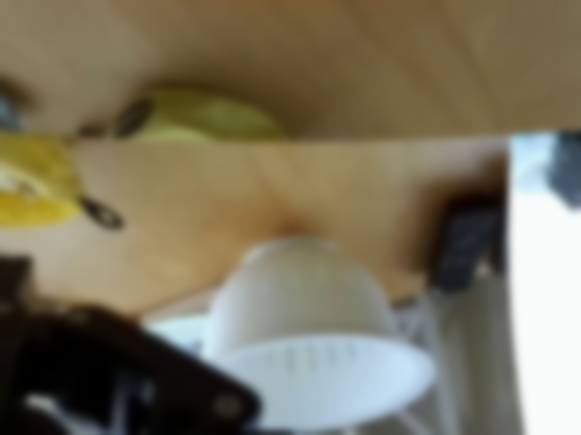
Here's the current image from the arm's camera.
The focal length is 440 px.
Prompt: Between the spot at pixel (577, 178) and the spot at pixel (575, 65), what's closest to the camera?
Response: the spot at pixel (575, 65)

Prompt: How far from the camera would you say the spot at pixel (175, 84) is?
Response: 14.5 in

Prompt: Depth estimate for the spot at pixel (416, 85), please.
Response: 14.1 in

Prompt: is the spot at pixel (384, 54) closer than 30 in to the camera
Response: yes

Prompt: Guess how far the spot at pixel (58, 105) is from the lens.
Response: 15.7 in

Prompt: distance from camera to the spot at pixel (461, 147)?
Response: 15.9 in

